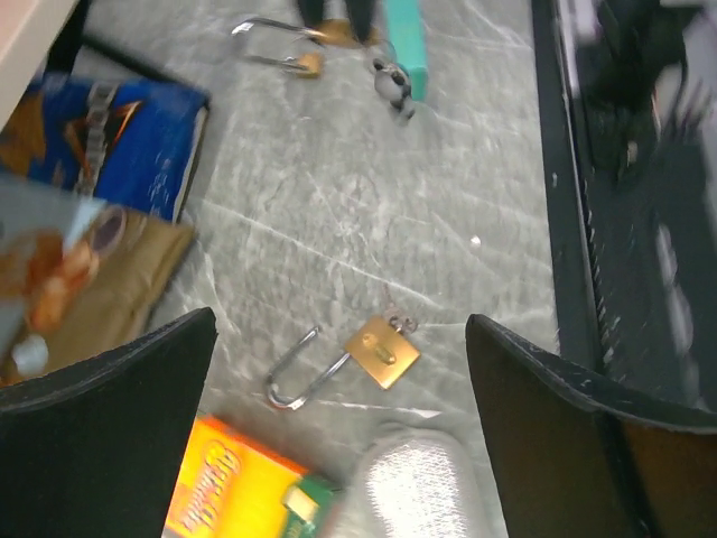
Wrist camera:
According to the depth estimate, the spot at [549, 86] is fifty-two centimetres from the camera.
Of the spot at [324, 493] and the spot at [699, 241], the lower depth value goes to the spot at [324, 493].
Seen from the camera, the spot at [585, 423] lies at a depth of seven centimetres.
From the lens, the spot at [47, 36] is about thirty-one centimetres away.
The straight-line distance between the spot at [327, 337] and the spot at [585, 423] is thirty-six centimetres.
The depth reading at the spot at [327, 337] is forty-two centimetres.
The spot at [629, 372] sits thirty-seven centimetres from the camera.
